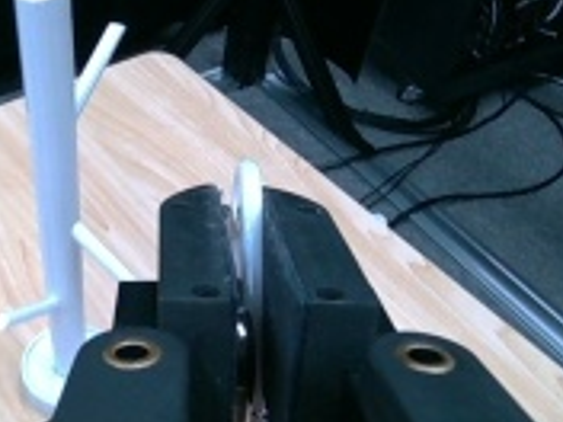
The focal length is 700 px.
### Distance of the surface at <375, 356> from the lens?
7.5cm

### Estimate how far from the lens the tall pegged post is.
27.1cm

